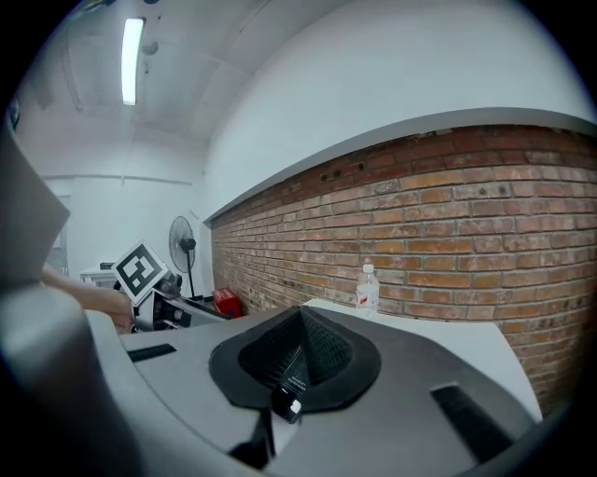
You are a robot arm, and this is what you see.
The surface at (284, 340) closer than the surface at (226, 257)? Yes.
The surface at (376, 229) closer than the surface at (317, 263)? Yes.
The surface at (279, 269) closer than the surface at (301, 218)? No.
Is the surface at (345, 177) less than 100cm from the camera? Yes.
